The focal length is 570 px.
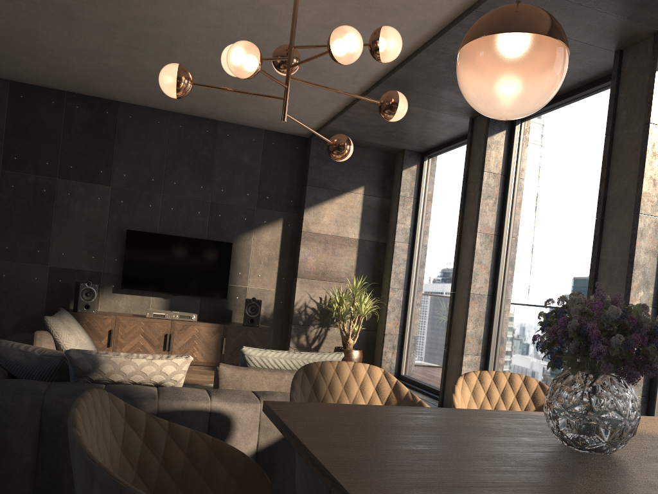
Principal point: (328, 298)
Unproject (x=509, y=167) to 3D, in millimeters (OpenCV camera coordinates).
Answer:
(1772, -1292, 5580)

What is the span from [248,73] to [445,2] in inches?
63.2

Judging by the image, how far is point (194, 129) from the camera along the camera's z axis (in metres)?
7.02

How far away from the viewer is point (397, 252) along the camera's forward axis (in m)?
7.38

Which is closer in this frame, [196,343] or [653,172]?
[653,172]

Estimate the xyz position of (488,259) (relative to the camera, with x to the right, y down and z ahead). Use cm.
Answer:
(158, -39, 560)

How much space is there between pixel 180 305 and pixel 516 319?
4.01 m

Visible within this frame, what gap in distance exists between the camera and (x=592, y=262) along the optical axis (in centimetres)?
408

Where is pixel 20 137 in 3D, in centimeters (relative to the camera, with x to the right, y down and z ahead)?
(-350, -183, 644)

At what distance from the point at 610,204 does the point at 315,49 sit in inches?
103

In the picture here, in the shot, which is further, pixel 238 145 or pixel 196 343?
pixel 238 145

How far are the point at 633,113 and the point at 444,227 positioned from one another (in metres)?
2.99

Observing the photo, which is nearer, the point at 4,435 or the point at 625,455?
the point at 625,455

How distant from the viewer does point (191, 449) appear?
1375mm

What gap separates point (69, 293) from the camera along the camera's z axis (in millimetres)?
6672

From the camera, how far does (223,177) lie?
716cm

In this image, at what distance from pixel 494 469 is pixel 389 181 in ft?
22.4

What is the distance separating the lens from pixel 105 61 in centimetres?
549

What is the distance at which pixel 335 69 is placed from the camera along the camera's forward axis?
16.6 ft

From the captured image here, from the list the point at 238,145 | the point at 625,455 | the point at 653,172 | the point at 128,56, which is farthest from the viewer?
the point at 238,145

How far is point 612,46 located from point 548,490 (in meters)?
3.99

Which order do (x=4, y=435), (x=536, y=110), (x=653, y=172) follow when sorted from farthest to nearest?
(x=653, y=172), (x=4, y=435), (x=536, y=110)

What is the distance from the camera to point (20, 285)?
651 cm
